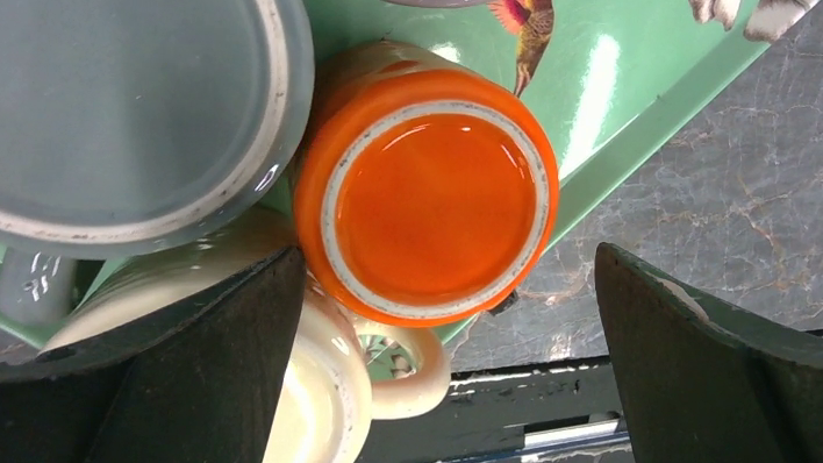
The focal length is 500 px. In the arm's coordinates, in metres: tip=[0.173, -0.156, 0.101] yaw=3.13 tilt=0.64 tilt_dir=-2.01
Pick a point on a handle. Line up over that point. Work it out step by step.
Handle: at (37, 294)
Where the gripper would land: (447, 257)
Offset right in the picture ≈ -0.112 m
Offset up in the picture ≈ -0.004 m
Picture right, in the arm's axes = (cos(yaw), sin(yaw)) = (cos(3.13), sin(3.13)) = (-1.000, 0.012)
Picture up, in the arm's axes = (-sin(yaw), cos(yaw)) = (-0.012, -1.000)
Move = offset right × picture right + offset up × picture up = -0.112 × (-1.000, 0.012) + (-0.004) × (-0.012, -1.000) = (0.112, 0.003) m
New position = tip + move = (0.173, -0.156) + (0.112, 0.003) = (0.285, -0.153) m
Distance to move = √(0.112² + 0.003²) = 0.112 m
Lined up before moving (within 0.02 m)? 0.112 ≥ 0.02, so no
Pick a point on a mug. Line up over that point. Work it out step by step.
Mug: at (331, 401)
Where the gripper would land: (447, 257)
Offset right in the picture ≈ -0.036 m
Offset up in the picture ≈ -0.046 m
Picture right, in the arm's axes = (cos(yaw), sin(yaw)) = (cos(3.13), sin(3.13)) = (-1.000, 0.012)
Picture up, in the arm's axes = (-sin(yaw), cos(yaw)) = (-0.012, -1.000)
Move = offset right × picture right + offset up × picture up = -0.036 × (-1.000, 0.012) + (-0.046) × (-0.012, -1.000) = (0.037, 0.046) m
New position = tip + move = (0.173, -0.156) + (0.037, 0.046) = (0.210, -0.110) m
Distance to move = √(0.037² + 0.046²) = 0.059 m
Lined up before moving (within 0.02 m)? 0.059 ≥ 0.02, so no
